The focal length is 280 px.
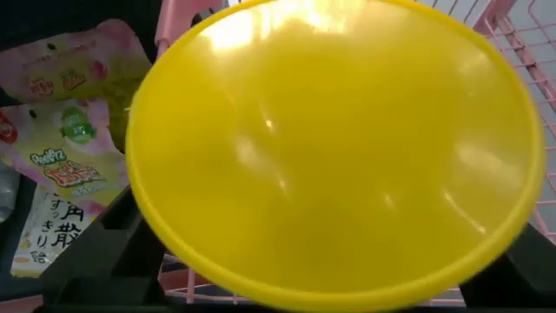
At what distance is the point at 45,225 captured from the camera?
1.343 ft

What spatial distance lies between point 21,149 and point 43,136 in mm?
43

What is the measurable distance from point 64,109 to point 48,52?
0.10 meters

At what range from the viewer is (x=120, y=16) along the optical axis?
27.7 centimetres

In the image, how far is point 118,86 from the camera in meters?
0.32

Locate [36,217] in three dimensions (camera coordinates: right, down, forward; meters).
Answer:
(-0.353, 0.092, 0.418)

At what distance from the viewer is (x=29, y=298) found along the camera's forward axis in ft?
1.31

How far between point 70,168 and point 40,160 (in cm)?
3.2

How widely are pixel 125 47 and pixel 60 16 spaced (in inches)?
2.39

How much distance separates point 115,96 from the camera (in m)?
0.33

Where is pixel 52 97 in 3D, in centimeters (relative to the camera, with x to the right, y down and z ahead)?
(-25.6, -6.7, 32.4)

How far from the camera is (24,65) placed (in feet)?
0.99

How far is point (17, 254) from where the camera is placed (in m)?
0.41

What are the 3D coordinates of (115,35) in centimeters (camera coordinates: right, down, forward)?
(-16.2, -12.3, 28.6)

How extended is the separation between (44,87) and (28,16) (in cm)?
7.5

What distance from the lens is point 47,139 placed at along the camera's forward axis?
0.27m

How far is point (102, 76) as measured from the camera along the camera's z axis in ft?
1.02
